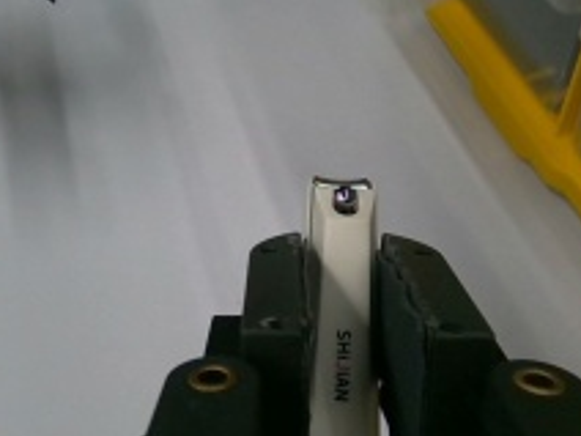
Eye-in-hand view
> Camera-to-point (448,185) range? In centimetres, please. No need to be exact. Digits only.
30
> Which one's further back, point (1,45) or point (398,132)?
point (1,45)
> Point (121,91): how much farther than point (385,382)? In centimetres, please. No need to be exact. Digits only.
29
> How far is point (256,190) from me, looking through this camera? In centimetres, please. No need to be exact. Digits only.
32
> distance camera point (237,242)
In centimetres, please. No need to be exact. Digits only.
30
> How far would I have to move to get from point (385,382) to point (256,190) in a straight line? In centimetres, please. No need to be exact. Digits only.
24
> Could you tell me how far apart point (121,91) and point (398,132) really are? In centimetres, please. No need to be exact. Digits only.
18
